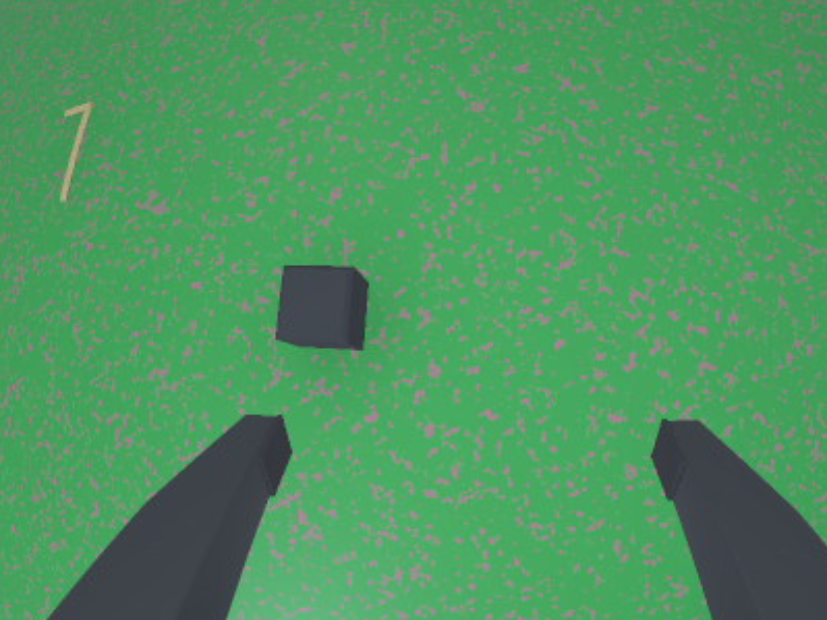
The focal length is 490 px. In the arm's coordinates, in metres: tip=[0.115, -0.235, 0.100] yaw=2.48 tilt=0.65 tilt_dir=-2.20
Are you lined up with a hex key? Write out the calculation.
Hex key: at (77, 144)
Where the gripper would land if it went straight down: (476, 427)
Error right in the picture ~ -0.213 m
Error up in the picture ~ 0.130 m
Picture right, in the arm's axes = (cos(yaw), sin(yaw)) = (cos(2.48), sin(2.48)) = (-0.789, 0.614)
Picture up, in the arm's axes = (-sin(yaw), cos(yaw)) = (-0.614, -0.789)
Move = error right * picture right + error up * picture up = -0.213 * (-0.789, 0.614) + 0.130 * (-0.614, -0.789) = (0.088, -0.233) m
New position = tip + move = (0.115, -0.235) + (0.088, -0.233) = (0.203, -0.468) m
Distance to move = sqrt(0.088**2 + (-0.233)**2) = 0.249 m
Lined up (within 0.02 m)? 0.249 >= 0.02, so no
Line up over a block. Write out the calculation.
Block: at (322, 307)
Where the gripper would land if it went straight down: (476, 427)
Error right in the picture ~ -0.049 m
Error up in the picture ~ 0.037 m
Picture right, in the arm's axes = (cos(yaw), sin(yaw)) = (cos(2.48), sin(2.48)) = (-0.789, 0.614)
Picture up, in the arm's axes = (-sin(yaw), cos(yaw)) = (-0.614, -0.789)
Move = error right * picture right + error up * picture up = -0.049 * (-0.789, 0.614) + 0.037 * (-0.614, -0.789) = (0.016, -0.059) m
New position = tip + move = (0.115, -0.235) + (0.016, -0.059) = (0.131, -0.294) m
Distance to move = sqrt(0.016**2 + (-0.059)**2) = 0.061 m
Lined up already (within 0.02 m)? 0.061 >= 0.02, so no
